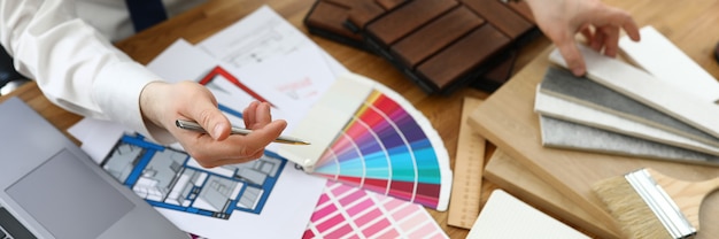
Q: distance between the white paper seen at (261, 40) and the dark brown wood sample seen at (435, 36)? Reply in plain English.
The 3D distance between the white paper seen at (261, 40) and the dark brown wood sample seen at (435, 36) comes to 23.9 cm.

Depth-wise, which is further back, the wooden ruler seen at (466, 172) or the silver pen seen at (237, 131)? Reply in plain English.
Between the wooden ruler seen at (466, 172) and the silver pen seen at (237, 131), the more distant from the lens is the wooden ruler.

The wooden ruler seen at (466, 172) width? Reply in plain English.
The wooden ruler seen at (466, 172) is roughly 3.3 cm across.

What is the real-world size of the silver pen seen at (237, 131) at its longest? Reply in plain English.
Taking its longest dimension, the silver pen seen at (237, 131) measures about 14.0 cm.

